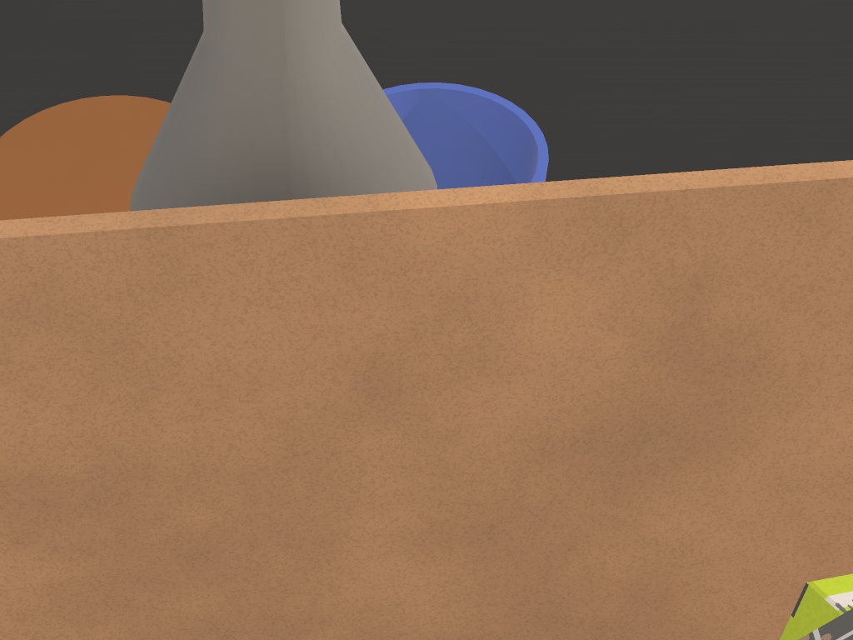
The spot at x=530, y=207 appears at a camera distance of twenty-one inches.
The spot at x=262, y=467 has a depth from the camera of twenty-three inches.
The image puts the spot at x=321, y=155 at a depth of twenty-one inches.
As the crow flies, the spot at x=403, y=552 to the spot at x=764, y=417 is four inches.
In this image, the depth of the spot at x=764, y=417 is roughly twenty-three inches.
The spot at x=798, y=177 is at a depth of twenty-one inches.
